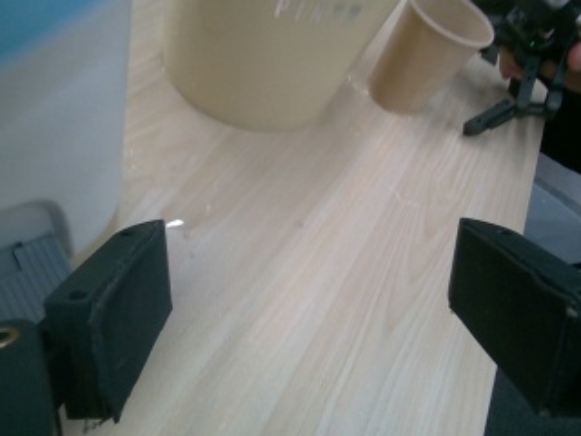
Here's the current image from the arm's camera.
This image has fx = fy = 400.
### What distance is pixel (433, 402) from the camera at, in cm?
22.3

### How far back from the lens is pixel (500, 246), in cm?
8.5

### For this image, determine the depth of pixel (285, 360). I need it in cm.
20.6

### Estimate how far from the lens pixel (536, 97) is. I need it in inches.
16.8

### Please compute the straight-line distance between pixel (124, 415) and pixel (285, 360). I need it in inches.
3.2

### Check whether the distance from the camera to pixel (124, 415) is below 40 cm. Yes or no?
Yes

